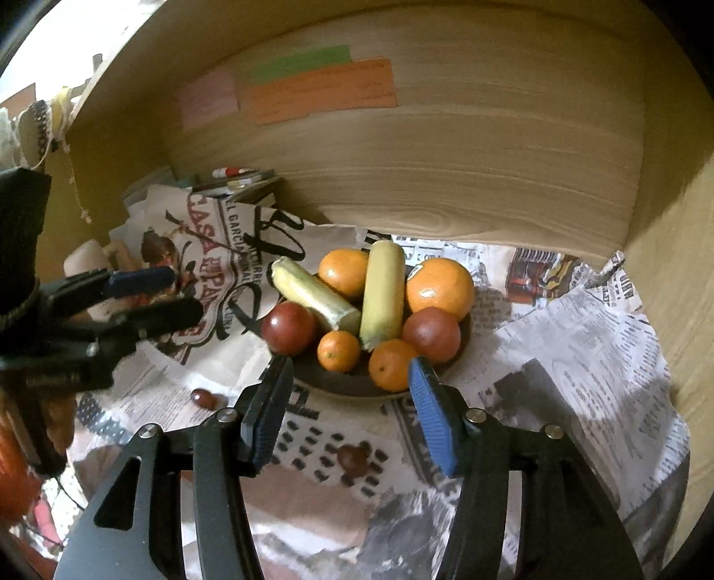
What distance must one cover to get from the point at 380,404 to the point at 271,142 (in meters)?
0.368

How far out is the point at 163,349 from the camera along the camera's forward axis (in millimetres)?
275

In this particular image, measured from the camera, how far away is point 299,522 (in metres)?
0.133

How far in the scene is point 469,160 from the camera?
0.270 meters

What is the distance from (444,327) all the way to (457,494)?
0.400ft

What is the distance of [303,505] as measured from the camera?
0.472 feet

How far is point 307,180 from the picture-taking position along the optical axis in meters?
0.370

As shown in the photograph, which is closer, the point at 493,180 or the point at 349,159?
the point at 493,180

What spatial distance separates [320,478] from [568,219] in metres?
0.372

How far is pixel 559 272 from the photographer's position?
0.285 meters

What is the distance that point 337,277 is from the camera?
0.279 meters

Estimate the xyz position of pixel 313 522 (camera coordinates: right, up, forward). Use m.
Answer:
(-0.023, -0.146, 0.133)

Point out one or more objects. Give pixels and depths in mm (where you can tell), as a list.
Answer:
- printed paper bag (205, 249): 352 mm
- wooden back wall (446, 156): 278 mm
- dark bowl (338, 383): 206 mm
- wooden side wall (682, 290)

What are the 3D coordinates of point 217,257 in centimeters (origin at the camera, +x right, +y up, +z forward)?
(-18.3, 5.3, 34.8)

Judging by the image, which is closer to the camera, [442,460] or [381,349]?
[442,460]

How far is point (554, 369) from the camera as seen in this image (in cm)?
19.3

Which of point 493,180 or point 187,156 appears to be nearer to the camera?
point 493,180

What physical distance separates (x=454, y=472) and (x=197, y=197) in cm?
37.2
